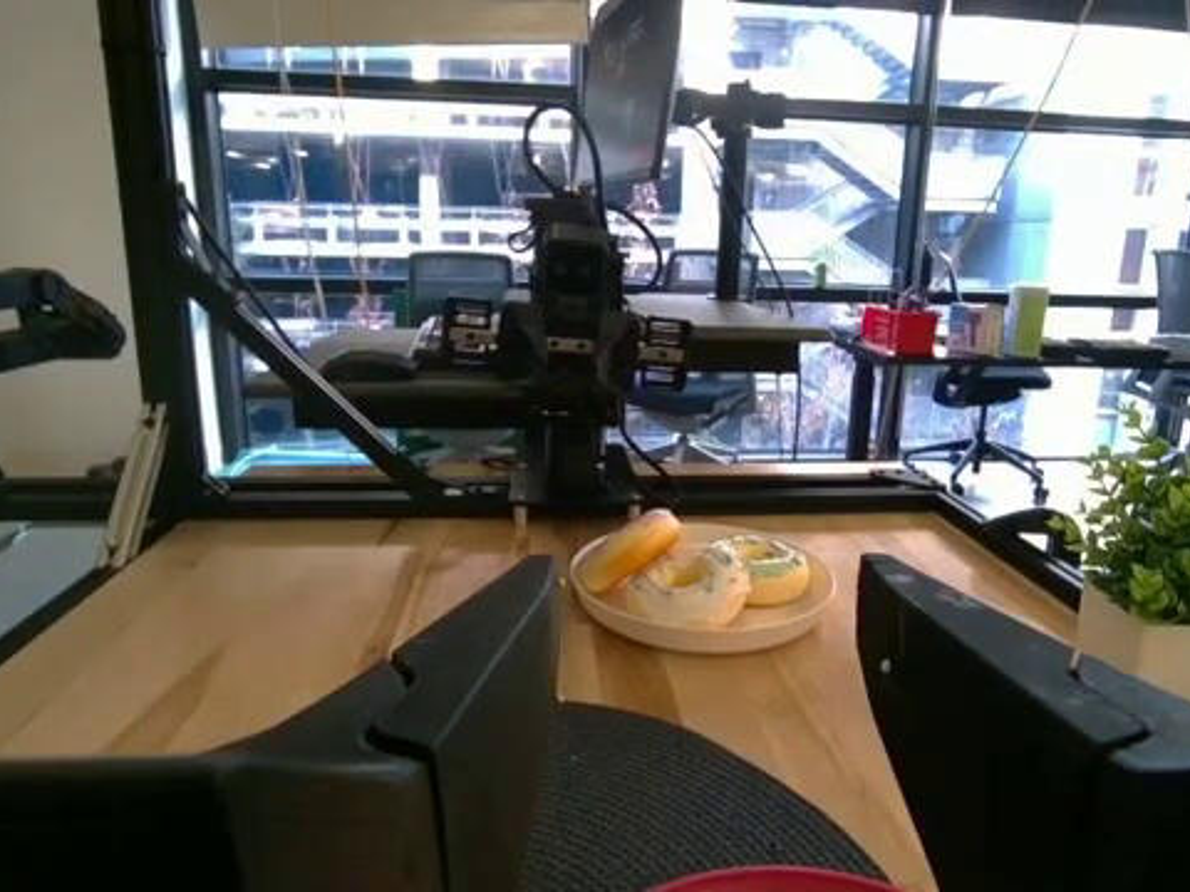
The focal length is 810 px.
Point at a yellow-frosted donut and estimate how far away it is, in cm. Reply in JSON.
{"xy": [645, 536], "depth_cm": 56.0}
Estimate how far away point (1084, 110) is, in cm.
343.0
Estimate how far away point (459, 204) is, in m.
3.319
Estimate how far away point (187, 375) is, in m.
0.696
